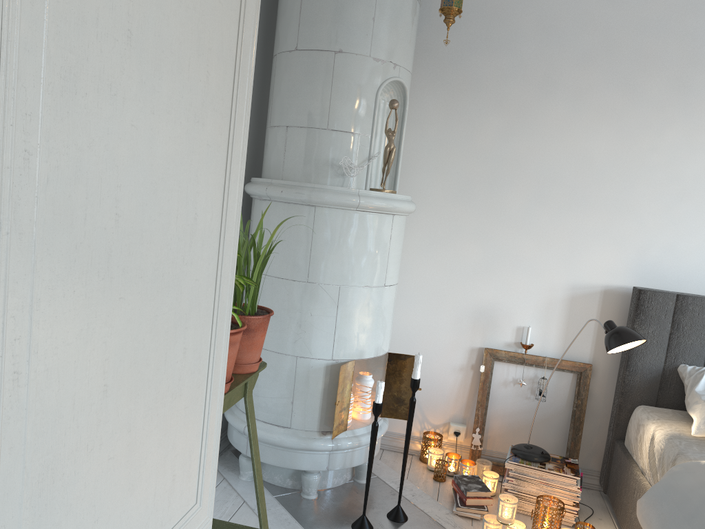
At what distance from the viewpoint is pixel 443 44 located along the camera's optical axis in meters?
3.04

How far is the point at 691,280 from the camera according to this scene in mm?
2927

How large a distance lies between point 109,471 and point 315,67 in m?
2.09

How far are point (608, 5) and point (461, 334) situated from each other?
173cm

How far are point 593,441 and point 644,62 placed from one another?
1.86 metres

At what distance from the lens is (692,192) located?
9.47 feet

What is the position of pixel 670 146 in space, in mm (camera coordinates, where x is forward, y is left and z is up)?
(2886, -1505, 611)

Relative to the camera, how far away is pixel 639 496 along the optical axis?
2455mm

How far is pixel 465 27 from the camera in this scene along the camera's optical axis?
301 cm

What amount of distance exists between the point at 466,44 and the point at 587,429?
2023 millimetres

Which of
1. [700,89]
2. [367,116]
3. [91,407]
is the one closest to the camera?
[91,407]

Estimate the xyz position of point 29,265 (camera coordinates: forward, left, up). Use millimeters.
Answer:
(487, 257, 8)

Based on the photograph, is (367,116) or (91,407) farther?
(367,116)

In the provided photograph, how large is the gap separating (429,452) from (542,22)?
2.18 m

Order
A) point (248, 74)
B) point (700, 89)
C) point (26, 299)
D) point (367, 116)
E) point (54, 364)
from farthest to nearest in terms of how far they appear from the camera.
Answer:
point (700, 89)
point (367, 116)
point (248, 74)
point (54, 364)
point (26, 299)

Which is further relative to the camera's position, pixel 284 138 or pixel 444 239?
pixel 444 239

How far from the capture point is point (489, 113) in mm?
3031

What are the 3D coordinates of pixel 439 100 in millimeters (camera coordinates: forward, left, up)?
(3074, -439, 880)

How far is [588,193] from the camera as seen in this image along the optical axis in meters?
2.98

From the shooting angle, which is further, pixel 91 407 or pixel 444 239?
pixel 444 239

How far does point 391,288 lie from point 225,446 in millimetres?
1162

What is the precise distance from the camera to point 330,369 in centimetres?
255

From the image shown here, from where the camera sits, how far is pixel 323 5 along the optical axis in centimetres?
243
